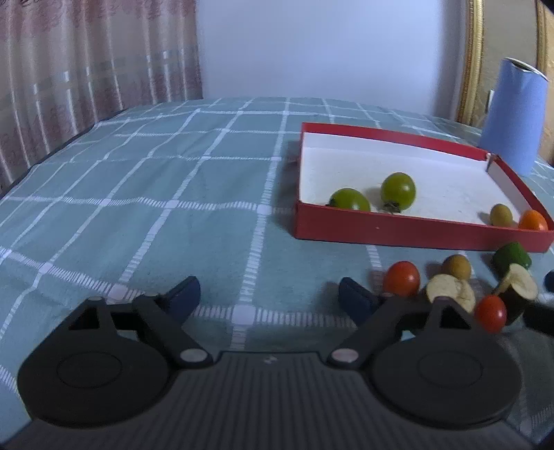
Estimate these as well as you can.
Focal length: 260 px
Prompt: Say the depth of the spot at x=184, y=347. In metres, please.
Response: 0.064

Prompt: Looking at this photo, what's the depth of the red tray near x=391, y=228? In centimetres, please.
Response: 17.8

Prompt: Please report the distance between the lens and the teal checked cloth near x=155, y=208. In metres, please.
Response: 0.232

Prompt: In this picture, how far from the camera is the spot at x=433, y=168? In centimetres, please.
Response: 29.8

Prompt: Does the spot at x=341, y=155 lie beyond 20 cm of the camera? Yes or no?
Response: Yes

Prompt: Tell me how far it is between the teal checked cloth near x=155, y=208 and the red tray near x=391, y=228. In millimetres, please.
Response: 208

